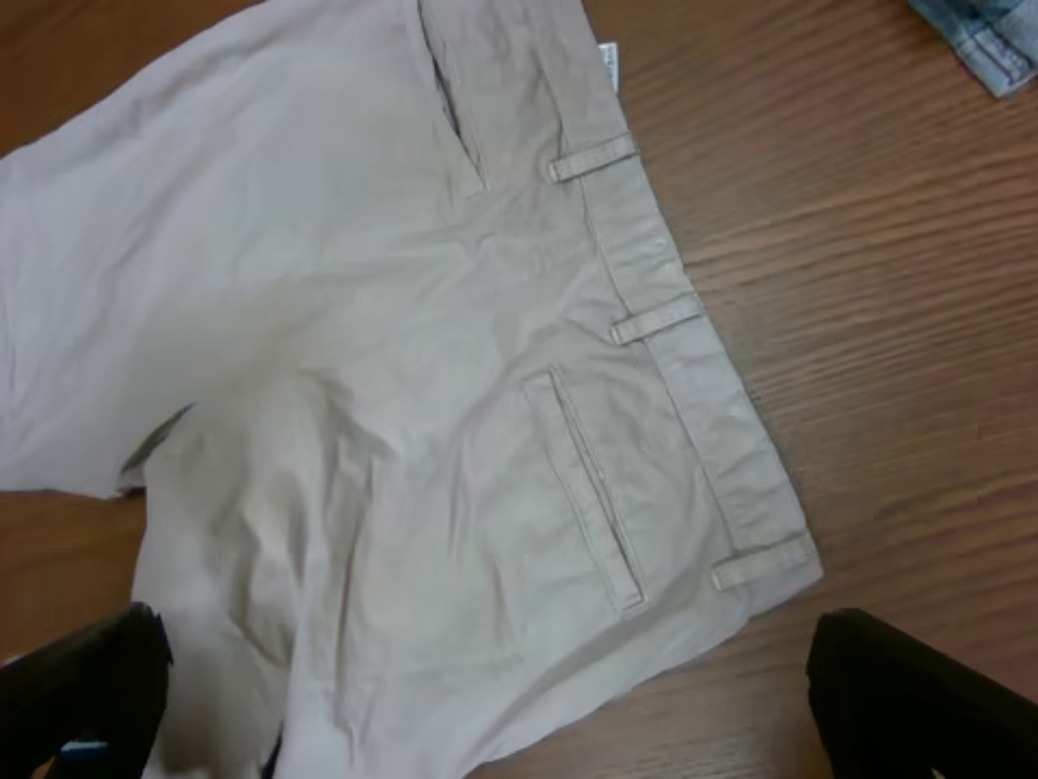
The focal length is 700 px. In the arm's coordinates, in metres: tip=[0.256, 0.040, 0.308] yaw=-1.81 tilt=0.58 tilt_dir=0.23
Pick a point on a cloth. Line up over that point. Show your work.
Cloth: at (347, 327)
Going straight down, the gripper lands at: (649, 491)
Offset right in the image: about -0.195 m
Offset up in the image: about 0.104 m
Image right, in the arm's axes = (cos(yaw), sin(yaw)) = (cos(-1.81), sin(-1.81)) = (-0.237, -0.972)
Image up, in the arm's axes = (-sin(yaw), cos(yaw)) = (0.972, -0.237)
Move = offset right * image right + offset up * image up = -0.195 * (-0.237, -0.972) + 0.104 * (0.972, -0.237) = (0.147, 0.165) m
Goal = tip + move = (0.256, 0.040) + (0.147, 0.165) = (0.403, 0.205) m
Distance to move = sqrt(0.147^2 + 0.165^2) = 0.221 m
Lined up before the move (within 0.02 m)? 0.221 >= 0.02, so no
